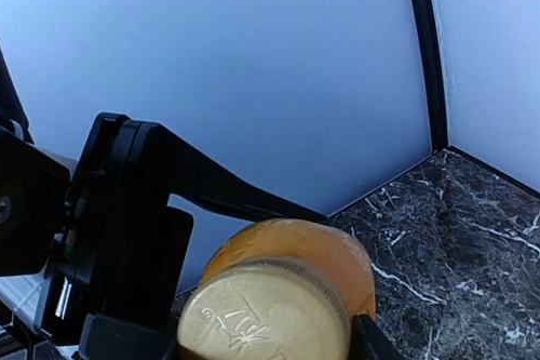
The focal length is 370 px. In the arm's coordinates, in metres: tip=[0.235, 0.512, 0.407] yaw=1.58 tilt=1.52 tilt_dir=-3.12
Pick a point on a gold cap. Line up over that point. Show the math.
Gold cap: pixel (264, 330)
Where the gripper would land: (270, 332)
Gap right in the image ≈ 0.004 m
Gap up in the image ≈ -0.012 m
Image right, in the arm's axes = (cos(yaw), sin(yaw)) = (cos(1.58), sin(1.58)) = (-0.009, 1.000)
Image up, in the arm's axes = (-sin(yaw), cos(yaw)) = (-1.000, -0.009)
Move = gap right × image right + gap up × image up = 0.004 × (-0.009, 1.000) + (-0.012) × (-1.000, -0.009) = (0.012, 0.004) m
New position = tip + move = (0.235, 0.512) + (0.012, 0.004) = (0.247, 0.516) m
Distance to move = √(0.012² + 0.004²) = 0.013 m
Lined up before moving (within 0.02 m)? 0.013 < 0.02, so yes
